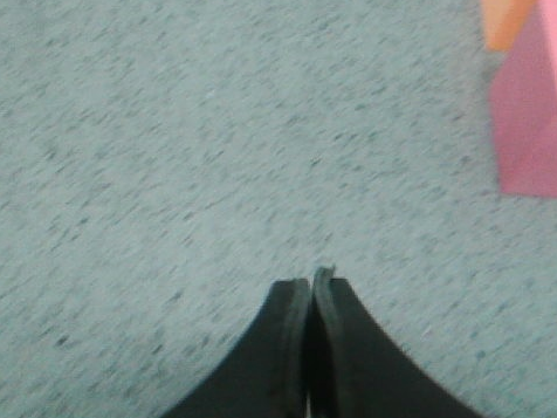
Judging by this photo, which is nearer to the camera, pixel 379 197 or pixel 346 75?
pixel 379 197

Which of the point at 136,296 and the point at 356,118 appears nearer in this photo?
the point at 136,296

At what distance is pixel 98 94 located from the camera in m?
0.264

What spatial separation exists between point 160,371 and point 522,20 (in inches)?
8.71

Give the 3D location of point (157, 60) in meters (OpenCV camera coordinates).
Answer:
(-0.058, -0.071, 0.275)

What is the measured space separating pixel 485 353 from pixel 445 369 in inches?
0.66

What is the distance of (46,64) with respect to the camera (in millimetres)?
271

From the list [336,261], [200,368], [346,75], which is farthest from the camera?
[346,75]

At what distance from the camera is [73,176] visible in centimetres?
24.2

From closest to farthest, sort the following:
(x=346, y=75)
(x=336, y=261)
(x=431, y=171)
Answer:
(x=336, y=261)
(x=431, y=171)
(x=346, y=75)

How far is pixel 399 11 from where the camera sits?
0.973 ft

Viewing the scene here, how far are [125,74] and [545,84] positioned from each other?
0.182 meters

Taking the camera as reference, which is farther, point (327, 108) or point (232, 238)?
point (327, 108)

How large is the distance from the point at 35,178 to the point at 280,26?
13.6 cm

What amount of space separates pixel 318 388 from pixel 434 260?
0.457 ft

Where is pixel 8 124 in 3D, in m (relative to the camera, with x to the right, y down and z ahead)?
(-0.116, -0.036, 0.254)

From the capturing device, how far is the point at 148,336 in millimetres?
210

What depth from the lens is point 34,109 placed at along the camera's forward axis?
0.259m

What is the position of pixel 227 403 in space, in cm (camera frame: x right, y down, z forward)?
(-0.6, 2.4, 7.4)

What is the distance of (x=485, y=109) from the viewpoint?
265 millimetres

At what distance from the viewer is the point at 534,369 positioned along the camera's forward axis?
20.7cm

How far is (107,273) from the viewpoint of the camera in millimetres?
221
